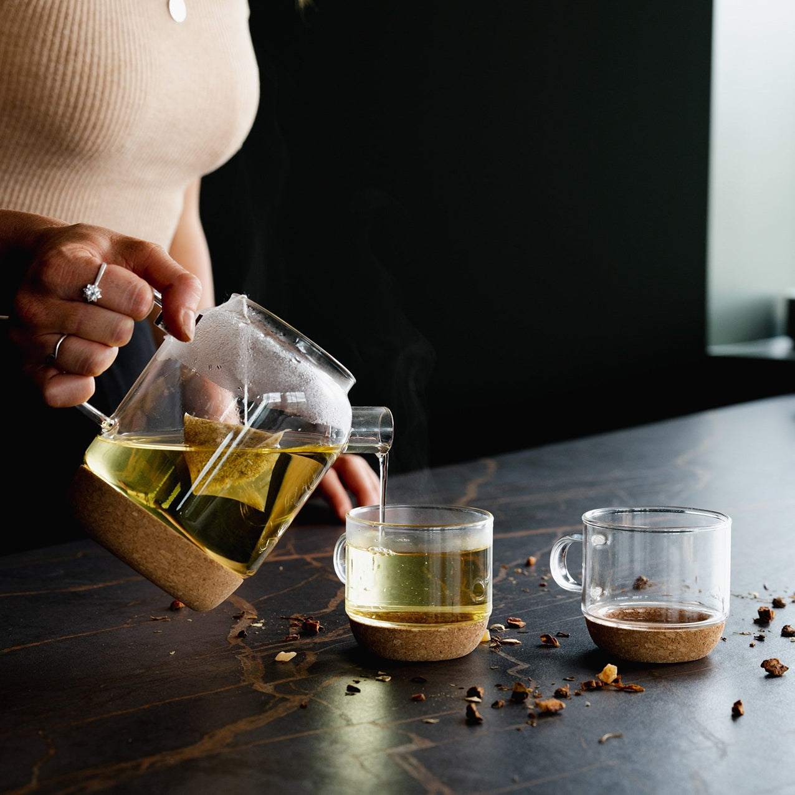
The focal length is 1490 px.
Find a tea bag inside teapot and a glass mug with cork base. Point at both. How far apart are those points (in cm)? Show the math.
Tea bag inside teapot: at (230, 460), depth ≈ 82.7 cm
Glass mug with cork base: at (651, 579), depth ≈ 85.2 cm
Offset across the image ≈ 24.8 cm
Depth offset = 85.2 − 82.7 = 2.5 cm
Distance = √(offset across the image² + depth offset²) = √(24.8² + 2.5²) = 24.9 cm
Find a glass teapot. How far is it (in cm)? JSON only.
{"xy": [218, 452], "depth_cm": 82.7}
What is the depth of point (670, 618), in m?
0.845
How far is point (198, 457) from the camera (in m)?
0.828
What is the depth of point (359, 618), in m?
0.854
